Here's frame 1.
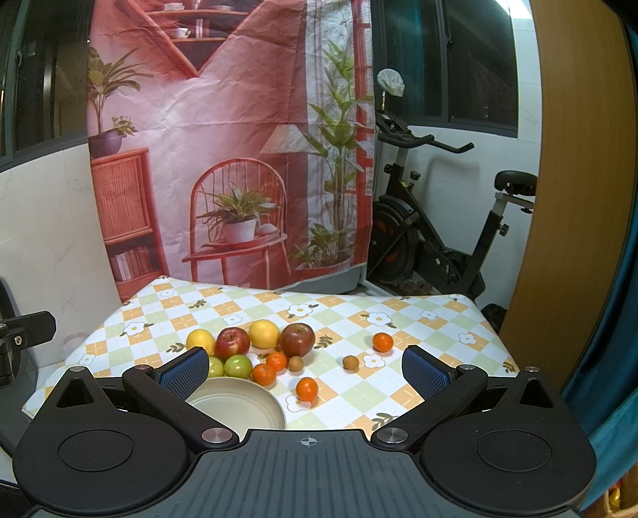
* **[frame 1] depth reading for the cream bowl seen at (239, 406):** 0.422 meters
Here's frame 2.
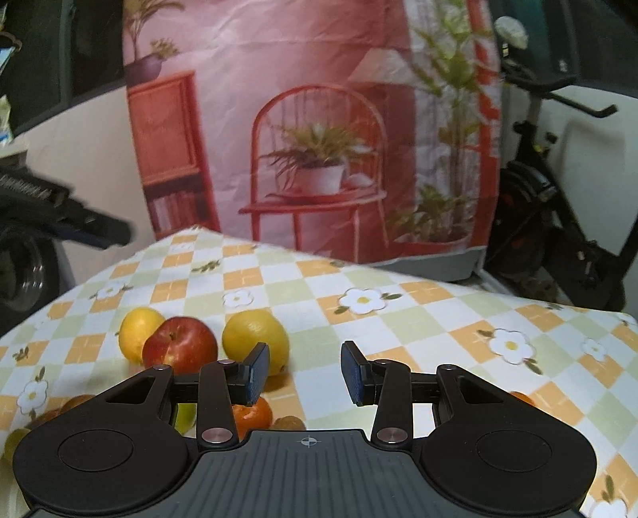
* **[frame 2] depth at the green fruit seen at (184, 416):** 0.181 meters
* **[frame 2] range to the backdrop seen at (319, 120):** 0.763 meters
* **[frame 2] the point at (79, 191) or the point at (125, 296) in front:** the point at (125, 296)
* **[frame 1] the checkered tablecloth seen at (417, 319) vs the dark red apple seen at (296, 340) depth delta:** 0.127 meters
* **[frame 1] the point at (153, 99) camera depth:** 0.773 meters
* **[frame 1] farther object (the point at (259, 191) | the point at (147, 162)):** the point at (259, 191)
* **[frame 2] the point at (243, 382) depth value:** 0.098 meters
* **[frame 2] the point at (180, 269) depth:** 0.460 meters
